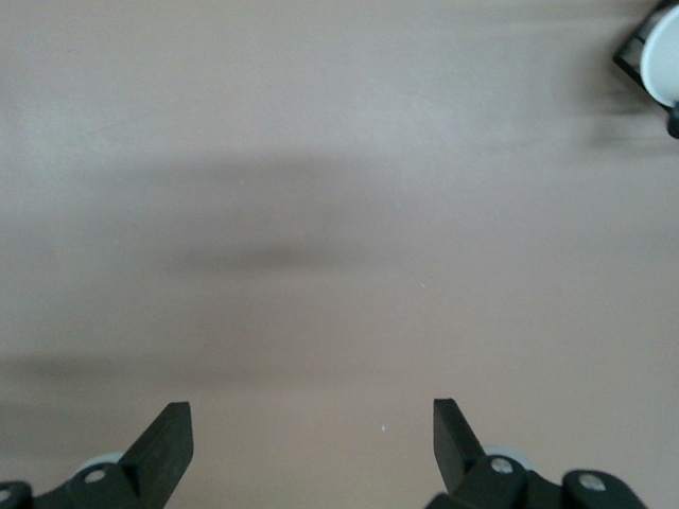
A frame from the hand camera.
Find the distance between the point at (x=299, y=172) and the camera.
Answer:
497 mm
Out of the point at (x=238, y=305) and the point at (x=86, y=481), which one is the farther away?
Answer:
the point at (x=238, y=305)
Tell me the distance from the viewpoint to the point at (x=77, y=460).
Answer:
630 mm
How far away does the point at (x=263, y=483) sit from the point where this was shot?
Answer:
633 mm
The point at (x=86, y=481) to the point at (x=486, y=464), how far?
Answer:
100 mm
